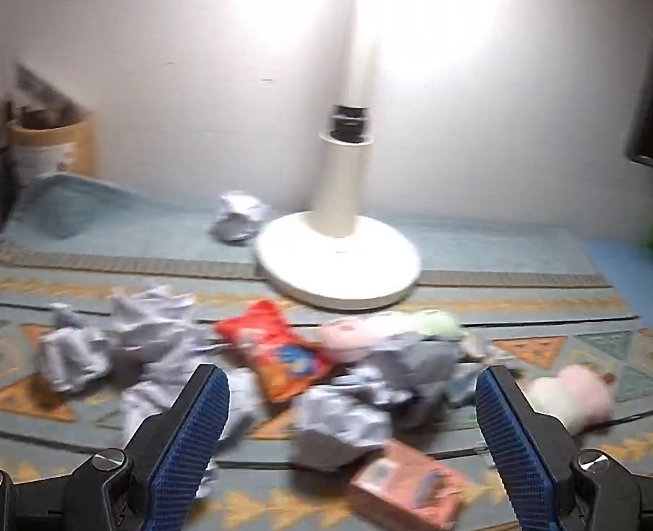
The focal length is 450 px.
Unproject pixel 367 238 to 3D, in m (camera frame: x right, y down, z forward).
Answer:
(0.041, -0.027, 0.439)

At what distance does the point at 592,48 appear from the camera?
1.332ft

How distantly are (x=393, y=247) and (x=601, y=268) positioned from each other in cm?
29.0

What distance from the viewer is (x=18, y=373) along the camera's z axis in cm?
25.3

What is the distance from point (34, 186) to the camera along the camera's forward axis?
35.0 centimetres

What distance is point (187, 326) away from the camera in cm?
25.6

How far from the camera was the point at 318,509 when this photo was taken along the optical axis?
217 mm

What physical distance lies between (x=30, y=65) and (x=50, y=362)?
341 millimetres

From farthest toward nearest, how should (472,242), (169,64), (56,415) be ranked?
1. (472,242)
2. (169,64)
3. (56,415)

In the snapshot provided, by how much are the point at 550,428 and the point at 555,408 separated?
0.21 metres

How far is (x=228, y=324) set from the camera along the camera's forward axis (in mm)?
301

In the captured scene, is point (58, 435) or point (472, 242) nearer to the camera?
point (58, 435)

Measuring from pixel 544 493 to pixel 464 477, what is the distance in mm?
197

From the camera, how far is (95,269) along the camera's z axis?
366 millimetres

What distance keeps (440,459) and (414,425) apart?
28 mm

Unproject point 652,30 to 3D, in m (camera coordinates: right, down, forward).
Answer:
(0.407, -0.296, 0.389)

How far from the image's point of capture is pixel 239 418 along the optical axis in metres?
0.24

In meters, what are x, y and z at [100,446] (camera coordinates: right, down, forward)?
(-0.135, 0.108, 0.225)

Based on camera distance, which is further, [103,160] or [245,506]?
[103,160]

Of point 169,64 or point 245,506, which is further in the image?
point 169,64

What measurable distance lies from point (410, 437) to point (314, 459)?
75 millimetres

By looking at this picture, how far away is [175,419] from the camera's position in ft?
0.30

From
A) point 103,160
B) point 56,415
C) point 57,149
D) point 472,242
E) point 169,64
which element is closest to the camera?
point 56,415
